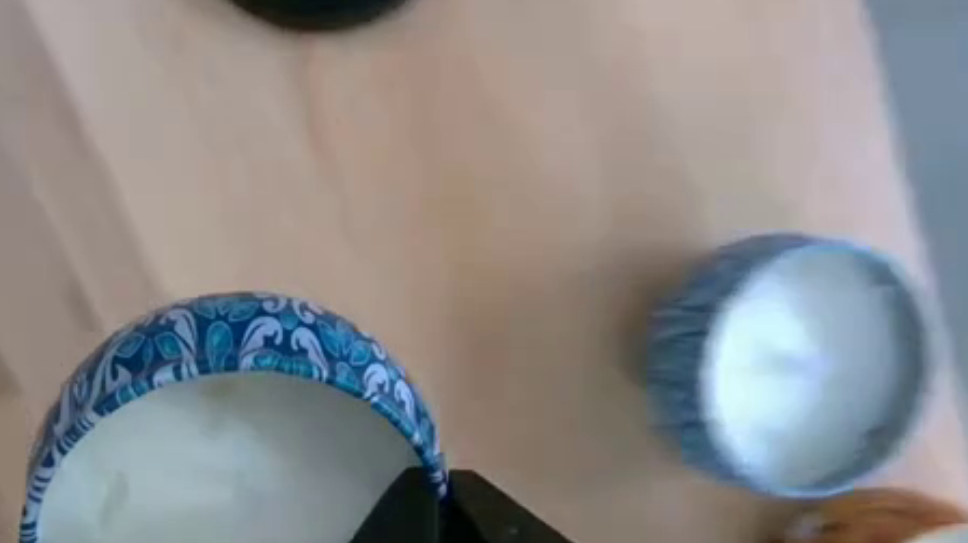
(1) Placing cropped thumbnails of the blue-patterned wax cup at column 684, row 322 and the blue-patterned tealight cup at column 244, row 343 side by side in their original left-to-right order, which would be at the right end, the blue-patterned tealight cup at column 244, row 343 or the blue-patterned wax cup at column 684, row 322?
[a] the blue-patterned tealight cup
[b] the blue-patterned wax cup
Solution: b
(2) If I want to set a napkin beside the blue-patterned tealight cup at column 244, row 343 on the side facing the blue-patterned wax cup at column 684, row 322, which side of the blue-patterned tealight cup at column 244, row 343 is that in the image, right or left?
[a] left
[b] right
Solution: b
(3) If this photo were printed and then turned round through a full circle, which side would the blue patterned candle cup at column 238, row 421 be on, right or left?
[a] right
[b] left
Solution: b
(4) A robot reported the blue-patterned wax cup at column 684, row 322 as the less distant object compared with the blue-patterned tealight cup at column 244, row 343. Was that report accurate?
[a] yes
[b] no
Solution: b
(5) Compared with the blue-patterned tealight cup at column 244, row 343, does the blue-patterned wax cup at column 684, row 322 need the focus ring turned more toward infinity?
[a] yes
[b] no
Solution: a
(6) If this photo were printed on thin paper and viewed from the front, which side would the blue patterned candle cup at column 238, row 421 be on, right or left?
[a] right
[b] left
Solution: b
